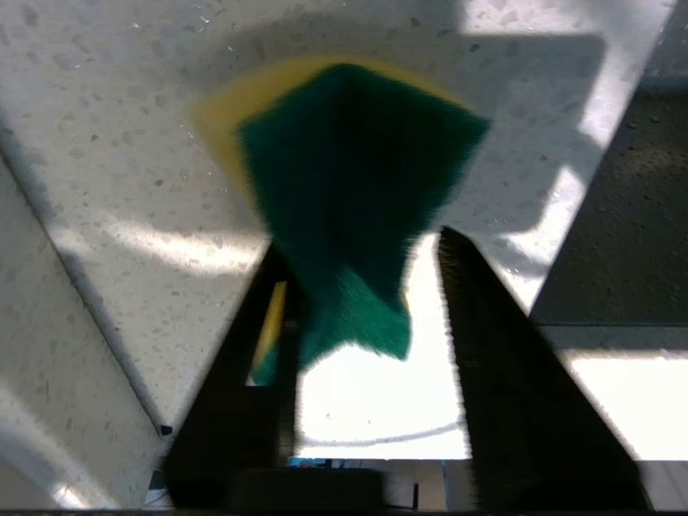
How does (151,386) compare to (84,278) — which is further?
(151,386)

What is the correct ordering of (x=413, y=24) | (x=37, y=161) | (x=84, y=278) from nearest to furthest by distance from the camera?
(x=413, y=24)
(x=37, y=161)
(x=84, y=278)

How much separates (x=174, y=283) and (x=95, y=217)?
0.107 feet

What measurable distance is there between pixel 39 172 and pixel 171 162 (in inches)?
1.46

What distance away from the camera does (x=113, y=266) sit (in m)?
0.148

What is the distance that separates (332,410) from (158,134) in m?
0.144

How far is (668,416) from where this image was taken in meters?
0.216

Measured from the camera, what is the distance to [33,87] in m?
0.108

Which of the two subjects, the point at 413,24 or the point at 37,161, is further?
the point at 37,161

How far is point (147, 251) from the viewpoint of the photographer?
5.67 inches

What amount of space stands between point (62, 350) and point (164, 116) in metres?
0.085

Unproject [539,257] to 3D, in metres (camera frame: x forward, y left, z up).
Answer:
(0.147, -0.061, 0.000)

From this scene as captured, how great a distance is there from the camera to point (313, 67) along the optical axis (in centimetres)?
10.5

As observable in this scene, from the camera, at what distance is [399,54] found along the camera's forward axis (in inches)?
4.10

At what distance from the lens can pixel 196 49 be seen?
0.103 meters

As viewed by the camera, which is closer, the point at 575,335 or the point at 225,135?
the point at 225,135

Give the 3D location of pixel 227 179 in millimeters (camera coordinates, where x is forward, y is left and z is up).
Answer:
(126, 32, 21)

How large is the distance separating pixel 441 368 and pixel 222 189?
113 mm

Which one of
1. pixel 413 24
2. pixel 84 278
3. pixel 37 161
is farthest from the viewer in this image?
pixel 84 278

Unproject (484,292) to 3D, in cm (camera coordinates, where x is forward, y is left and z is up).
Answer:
(10.1, -3.0, -0.7)

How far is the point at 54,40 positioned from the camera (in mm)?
100

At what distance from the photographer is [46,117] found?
0.113m
